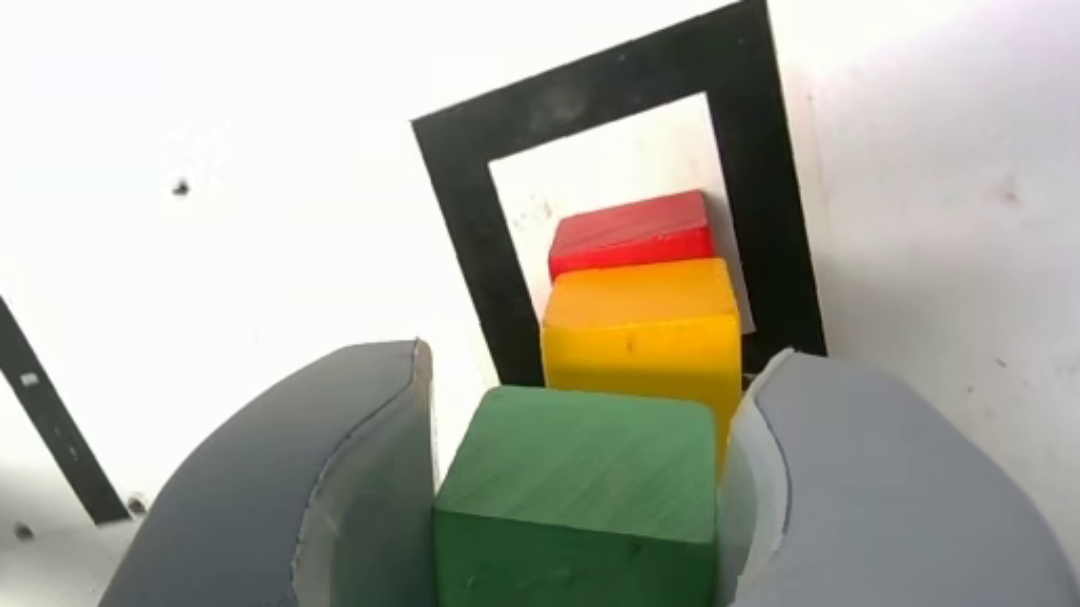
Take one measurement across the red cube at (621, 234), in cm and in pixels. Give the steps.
Actual size: about 4.1 cm
Edges: (551, 245), (711, 222)
Apparent size = sqrt((711 - 551)^2 + (245 - 222)^2) = 162 px
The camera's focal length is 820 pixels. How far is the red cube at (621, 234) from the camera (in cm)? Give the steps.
Depth = focal length * actual size / apparent size = 820 * 4.1 / 162 = 20.8 cm
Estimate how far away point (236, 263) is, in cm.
27.3
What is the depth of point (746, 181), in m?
0.224
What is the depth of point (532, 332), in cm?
25.9
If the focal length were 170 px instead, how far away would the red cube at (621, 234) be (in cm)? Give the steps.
Depth = focal length * actual size / apparent size = 170 * 4.1 / 162 = 4.3 cm
